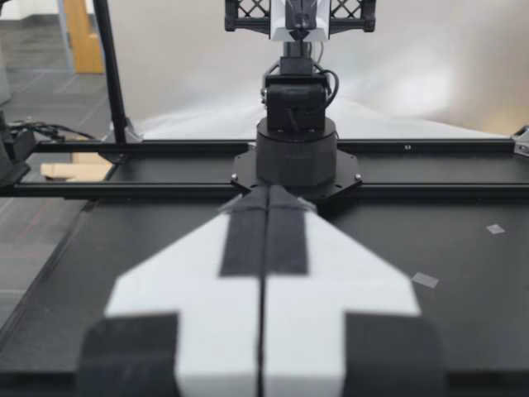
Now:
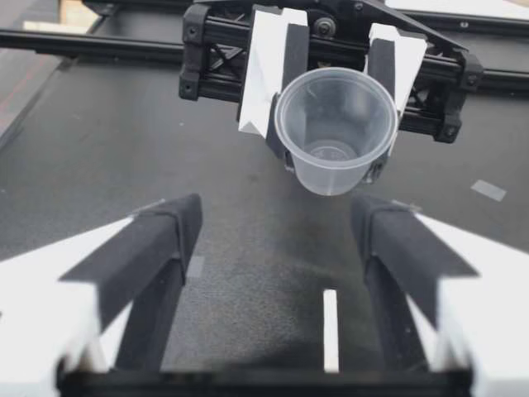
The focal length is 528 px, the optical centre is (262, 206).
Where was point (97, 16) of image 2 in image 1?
[112, 165]
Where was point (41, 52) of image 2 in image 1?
[69, 198]
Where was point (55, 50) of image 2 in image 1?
[80, 196]
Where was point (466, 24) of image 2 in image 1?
[409, 146]
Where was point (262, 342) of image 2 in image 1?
out of view
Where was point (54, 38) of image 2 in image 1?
[79, 187]
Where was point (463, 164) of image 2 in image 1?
[405, 260]
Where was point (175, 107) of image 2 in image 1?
[177, 234]
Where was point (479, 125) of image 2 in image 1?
[419, 228]
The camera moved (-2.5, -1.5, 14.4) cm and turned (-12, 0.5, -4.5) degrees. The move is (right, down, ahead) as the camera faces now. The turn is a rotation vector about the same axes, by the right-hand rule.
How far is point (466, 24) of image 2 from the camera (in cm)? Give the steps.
Match in image 1: (409, 146)
Lens distortion: small
Without the rotation = (409, 146) rotated by (12, -0.5, 4.5) degrees = (419, 42)
Shift in x = 419 − 466 = -47 px
Pixels from centre = 419 − 262 = 157 px
Depth = (focal length × move right − pixels from centre × move ahead) / shift = (528 × (-2.5) − 157 × 14.4) / (-47) = (-1320 − 2260.8) / (-47) = -3580.8 / (-47) = 76.2 cm
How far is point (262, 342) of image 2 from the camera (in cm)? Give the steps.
Match in image 1: out of view, so can't triangulate
Depth by eye ≈ 35.0 cm
